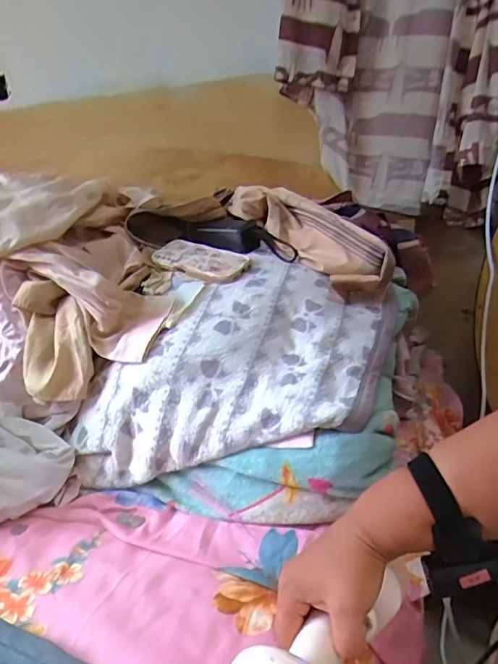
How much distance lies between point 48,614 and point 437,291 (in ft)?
2.830

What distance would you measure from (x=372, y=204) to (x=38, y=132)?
0.933 m

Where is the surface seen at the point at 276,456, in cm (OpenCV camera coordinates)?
(3.4, 15.0, 59.9)

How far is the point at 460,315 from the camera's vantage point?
1.129 metres

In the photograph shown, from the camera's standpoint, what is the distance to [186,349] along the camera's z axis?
2.238 feet

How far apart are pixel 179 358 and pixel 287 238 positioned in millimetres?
326

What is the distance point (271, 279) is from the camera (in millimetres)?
799

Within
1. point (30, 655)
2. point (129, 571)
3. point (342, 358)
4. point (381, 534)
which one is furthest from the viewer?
point (342, 358)

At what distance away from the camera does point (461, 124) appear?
1185mm

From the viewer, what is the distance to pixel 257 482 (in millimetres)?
614

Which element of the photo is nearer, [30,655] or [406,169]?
[30,655]

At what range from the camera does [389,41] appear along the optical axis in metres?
1.364

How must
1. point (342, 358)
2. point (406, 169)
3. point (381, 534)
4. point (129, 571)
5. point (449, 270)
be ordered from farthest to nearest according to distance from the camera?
1. point (406, 169)
2. point (449, 270)
3. point (342, 358)
4. point (129, 571)
5. point (381, 534)

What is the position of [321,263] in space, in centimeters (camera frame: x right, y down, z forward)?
(11.9, -11.2, 81.3)

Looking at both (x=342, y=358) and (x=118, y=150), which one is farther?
(x=118, y=150)

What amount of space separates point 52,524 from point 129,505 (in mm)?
96

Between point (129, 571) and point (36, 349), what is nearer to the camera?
point (129, 571)

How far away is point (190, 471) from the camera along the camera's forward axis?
0.646 m

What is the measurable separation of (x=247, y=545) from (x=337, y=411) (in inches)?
7.46

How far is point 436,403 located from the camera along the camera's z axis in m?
0.980

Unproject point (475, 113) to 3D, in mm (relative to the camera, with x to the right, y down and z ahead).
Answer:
(518, -498, 1133)

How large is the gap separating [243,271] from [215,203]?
0.223 meters

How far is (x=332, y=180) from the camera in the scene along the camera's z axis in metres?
1.192
